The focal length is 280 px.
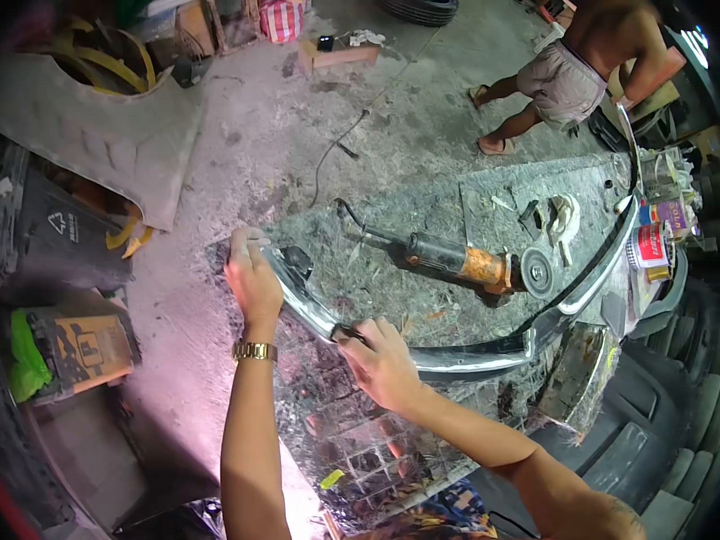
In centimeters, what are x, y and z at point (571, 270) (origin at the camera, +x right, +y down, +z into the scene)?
(56.0, -0.3, 57.1)

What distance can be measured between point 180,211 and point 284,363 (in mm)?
1199

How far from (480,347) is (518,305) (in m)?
0.169

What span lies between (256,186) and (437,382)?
120.1cm

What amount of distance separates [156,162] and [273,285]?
1.144m

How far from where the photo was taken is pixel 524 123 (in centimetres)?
111.6

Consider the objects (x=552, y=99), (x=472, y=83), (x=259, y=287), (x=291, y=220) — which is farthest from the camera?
(x=472, y=83)

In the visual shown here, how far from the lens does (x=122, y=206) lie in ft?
3.784

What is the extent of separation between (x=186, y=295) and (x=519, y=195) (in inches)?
54.52

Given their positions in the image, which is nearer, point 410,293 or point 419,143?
point 410,293

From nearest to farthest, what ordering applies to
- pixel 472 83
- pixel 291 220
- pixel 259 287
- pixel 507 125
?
1. pixel 259 287
2. pixel 291 220
3. pixel 507 125
4. pixel 472 83

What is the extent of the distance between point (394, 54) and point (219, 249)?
191.1cm

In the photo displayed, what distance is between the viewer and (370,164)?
4.393ft

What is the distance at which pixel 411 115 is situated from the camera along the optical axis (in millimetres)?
1422

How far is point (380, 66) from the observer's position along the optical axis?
1.435 metres

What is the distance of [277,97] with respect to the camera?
130.9 cm

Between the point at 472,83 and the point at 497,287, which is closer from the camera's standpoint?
the point at 497,287

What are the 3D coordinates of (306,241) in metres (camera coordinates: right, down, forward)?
(-0.083, -0.045, 0.421)

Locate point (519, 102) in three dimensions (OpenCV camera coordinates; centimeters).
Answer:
(130.3, -136.6, 166.3)

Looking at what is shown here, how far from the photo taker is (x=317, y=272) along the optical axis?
1.378 feet

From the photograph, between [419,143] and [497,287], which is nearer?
[497,287]

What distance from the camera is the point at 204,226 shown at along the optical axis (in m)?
1.189

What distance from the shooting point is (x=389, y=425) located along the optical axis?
42.0cm
